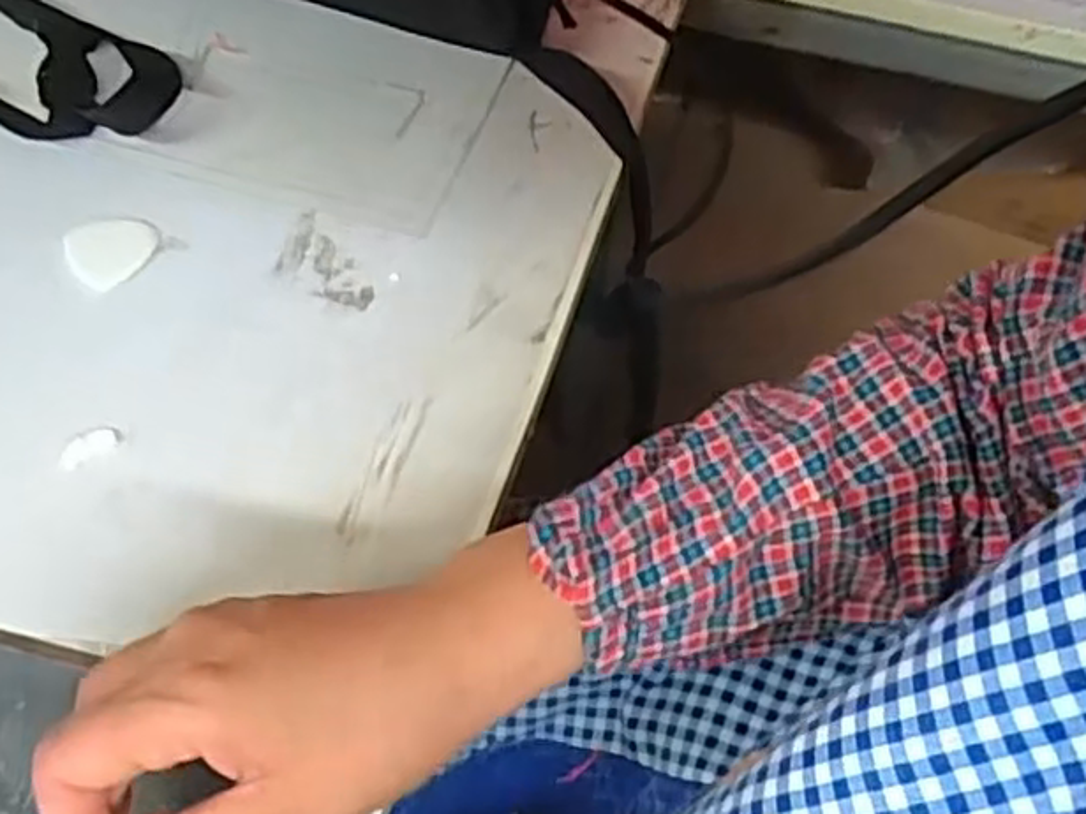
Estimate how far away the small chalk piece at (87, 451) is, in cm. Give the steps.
Edges: (58, 461), (122, 433)
Physical size ≈ 2.9 cm
Size in pixels = √((122 − 58)² + (461 − 433)²) = 70 px
Focal length ≈ 1090 px
Distance = focal length × physical size ÷ size in pixels = 1090 × 2.9 ÷ 70 = 45.2 cm
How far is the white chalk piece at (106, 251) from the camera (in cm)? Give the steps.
Edges: (62, 243), (160, 243)
Physical size ≈ 4.6 cm
Size in pixels = 160 − 62 = 98 px
Distance = focal length × physical size ÷ size in pixels = 1090 × 4.6 ÷ 98 = 51.2 cm
